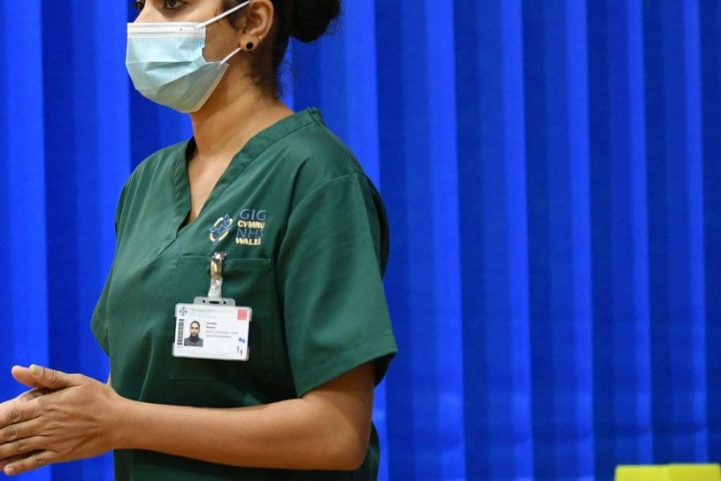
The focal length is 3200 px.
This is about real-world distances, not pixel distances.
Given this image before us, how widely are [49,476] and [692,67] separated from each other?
1.64m

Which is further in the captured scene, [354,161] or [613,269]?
[613,269]

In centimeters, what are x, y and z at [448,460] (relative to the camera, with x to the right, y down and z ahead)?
(16, 40, 586)

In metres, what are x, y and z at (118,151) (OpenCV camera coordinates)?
(-0.42, -0.15, 5.52)

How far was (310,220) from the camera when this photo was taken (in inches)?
119

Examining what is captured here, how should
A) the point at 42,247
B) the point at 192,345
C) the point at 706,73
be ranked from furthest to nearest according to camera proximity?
the point at 706,73
the point at 42,247
the point at 192,345

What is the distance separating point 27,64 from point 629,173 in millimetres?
1349

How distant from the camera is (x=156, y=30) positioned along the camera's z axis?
3259 mm

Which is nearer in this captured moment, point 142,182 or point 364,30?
point 142,182

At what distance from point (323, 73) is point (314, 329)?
9.43 feet

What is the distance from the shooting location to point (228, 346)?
2943 mm

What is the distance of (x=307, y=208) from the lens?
3.02 meters

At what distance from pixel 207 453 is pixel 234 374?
0.12 metres

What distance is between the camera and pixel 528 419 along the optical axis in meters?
5.97

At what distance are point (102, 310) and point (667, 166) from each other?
3041 millimetres

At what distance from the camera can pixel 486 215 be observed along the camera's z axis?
6.00 meters

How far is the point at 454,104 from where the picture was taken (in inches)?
231

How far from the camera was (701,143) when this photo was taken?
20.6ft

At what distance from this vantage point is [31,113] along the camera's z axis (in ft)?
17.9

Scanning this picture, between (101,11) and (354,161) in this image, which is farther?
(101,11)

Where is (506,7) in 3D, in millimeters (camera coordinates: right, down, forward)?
(275, -438, 6017)

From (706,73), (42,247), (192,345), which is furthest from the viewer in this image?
(706,73)

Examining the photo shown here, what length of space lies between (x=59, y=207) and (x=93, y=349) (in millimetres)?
252
